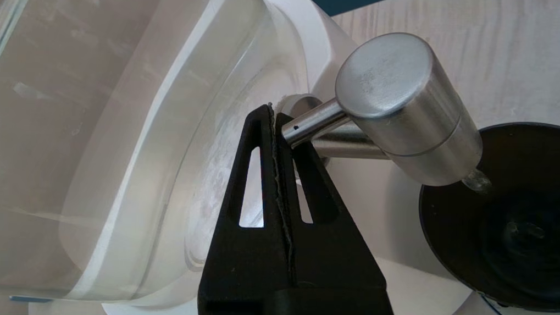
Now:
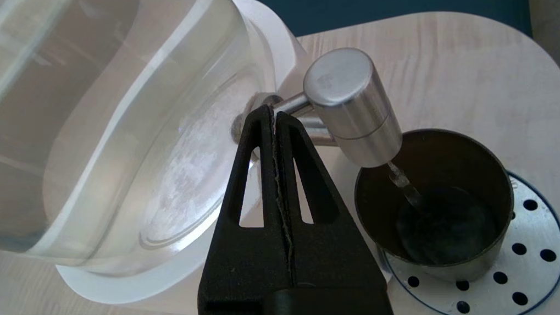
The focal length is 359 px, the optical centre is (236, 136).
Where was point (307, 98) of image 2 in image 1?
[341, 107]
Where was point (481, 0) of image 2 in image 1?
out of view
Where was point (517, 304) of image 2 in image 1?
out of view
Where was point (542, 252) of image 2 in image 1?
out of view
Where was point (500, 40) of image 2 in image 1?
out of view
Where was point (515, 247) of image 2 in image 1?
out of view
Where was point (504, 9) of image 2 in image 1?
out of view
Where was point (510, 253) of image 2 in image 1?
out of view
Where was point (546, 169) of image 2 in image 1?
out of view
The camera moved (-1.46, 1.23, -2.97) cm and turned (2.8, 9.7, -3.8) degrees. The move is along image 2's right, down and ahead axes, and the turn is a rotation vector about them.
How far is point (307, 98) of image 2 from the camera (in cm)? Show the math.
Same point in image 1: (341, 107)
Lens distortion: small
Corrected for the turn = (341, 107) rotated by (-2.8, -9.7, 3.8) degrees = (278, 130)
Shift in y = 130 - 98 = 32 px
Pixels from centre = 130 - 136 = -6 px
Depth = (focal length * move down - pixels from centre * move ahead) / shift = (359 * 1.23 - (-6) * (-2.97)) / 32 = (441.57 - 17.82) / 32 = 423.75 / 32 = 13.2 cm
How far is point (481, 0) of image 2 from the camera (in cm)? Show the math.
Same point in image 1: out of view, so can't triangulate
Depth by eye ~ 69.8 cm
